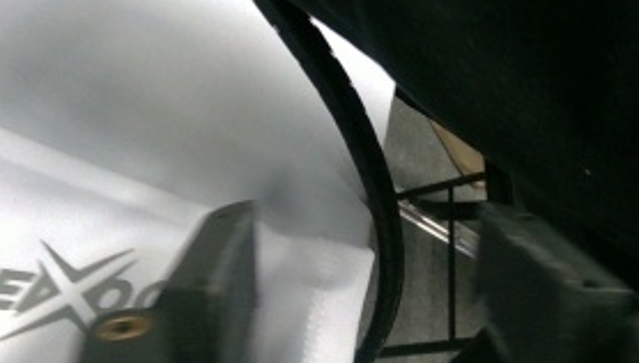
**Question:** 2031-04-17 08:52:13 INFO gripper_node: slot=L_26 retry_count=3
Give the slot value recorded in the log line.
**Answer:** L_26

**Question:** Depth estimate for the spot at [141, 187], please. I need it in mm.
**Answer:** 142 millimeters

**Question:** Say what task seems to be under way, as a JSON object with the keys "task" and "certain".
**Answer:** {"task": "handling or reaching toward a white, logo-printed item with a black cord or strip beside it", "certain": false}

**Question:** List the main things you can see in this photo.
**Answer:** A white sheet-like item with a printed logo, a curved black cord or strip, dark material, a thin black frame, a grey floor and two blurry gripper jaws.

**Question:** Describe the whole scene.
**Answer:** A close view between two blurry, dark gripper jaws shows a white surface with a grey printed logo on the left. A curved black cord or strip runs down the middle, and dark material fills the upper right. Beyond it, a thin black frame stands over a grey floor.

